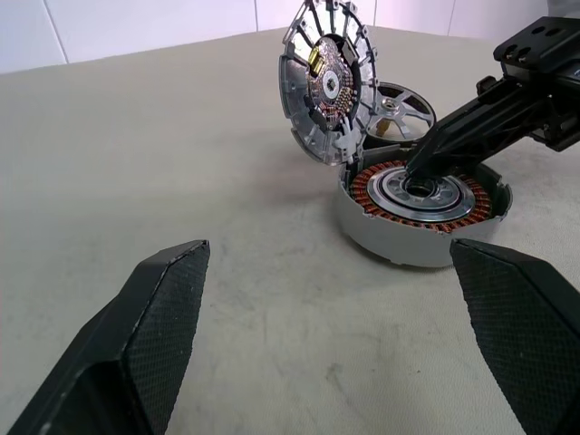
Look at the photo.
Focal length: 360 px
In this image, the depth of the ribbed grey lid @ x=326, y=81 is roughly 7.3 in.
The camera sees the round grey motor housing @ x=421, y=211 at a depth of 7.1 in.
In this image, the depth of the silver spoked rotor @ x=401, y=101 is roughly 9.7 in.
